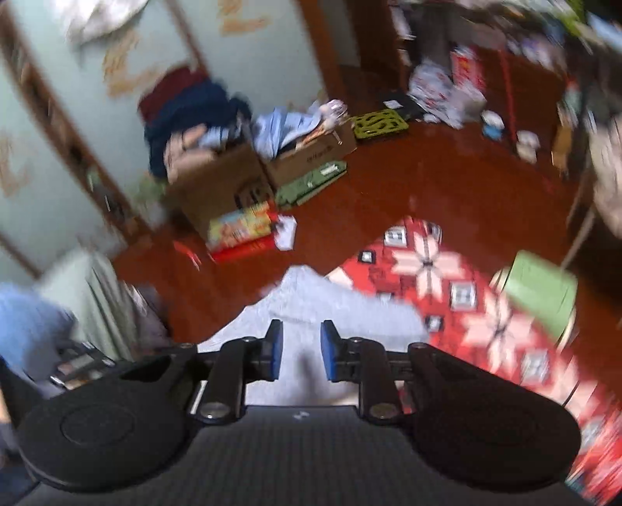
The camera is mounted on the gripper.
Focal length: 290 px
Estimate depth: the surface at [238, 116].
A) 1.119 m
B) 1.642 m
A

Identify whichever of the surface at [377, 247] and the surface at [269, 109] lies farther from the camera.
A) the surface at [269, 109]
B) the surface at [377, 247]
A

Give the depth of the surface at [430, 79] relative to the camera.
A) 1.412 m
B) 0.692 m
A

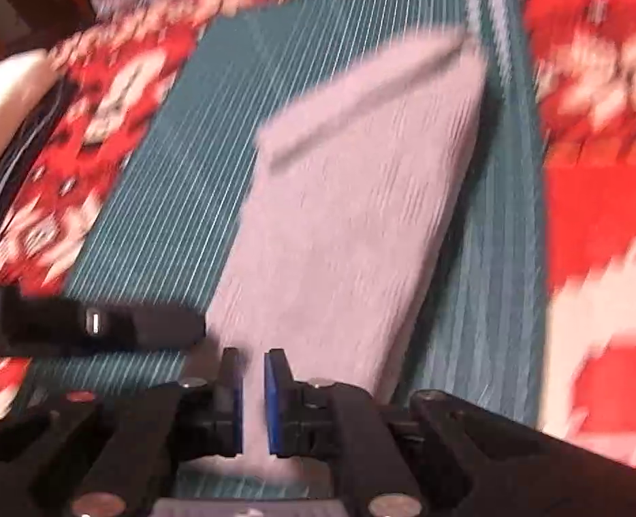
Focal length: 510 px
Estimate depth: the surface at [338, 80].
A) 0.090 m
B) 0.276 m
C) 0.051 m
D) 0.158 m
B

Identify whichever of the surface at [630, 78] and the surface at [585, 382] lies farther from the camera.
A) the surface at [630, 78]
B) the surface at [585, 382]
A

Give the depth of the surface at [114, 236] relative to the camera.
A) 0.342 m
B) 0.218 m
A

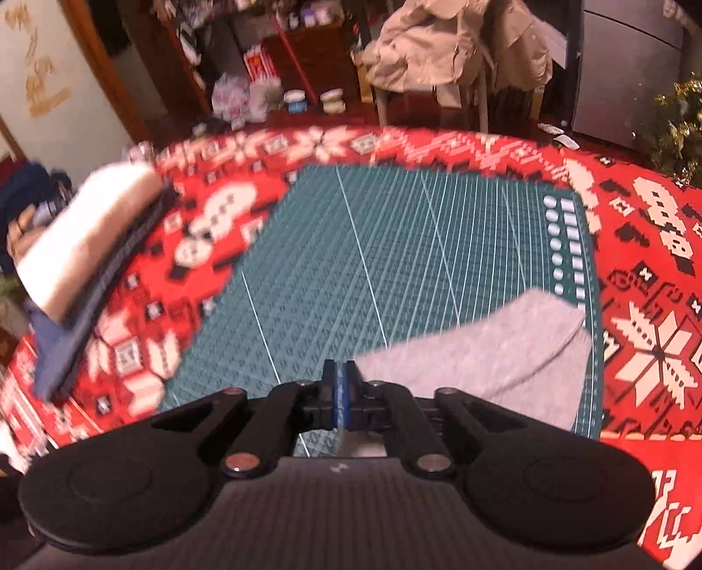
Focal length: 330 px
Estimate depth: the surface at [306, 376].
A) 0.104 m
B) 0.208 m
B

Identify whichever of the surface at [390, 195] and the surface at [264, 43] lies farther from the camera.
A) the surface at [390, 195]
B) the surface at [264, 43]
B

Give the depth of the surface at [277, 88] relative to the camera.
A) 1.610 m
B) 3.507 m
A

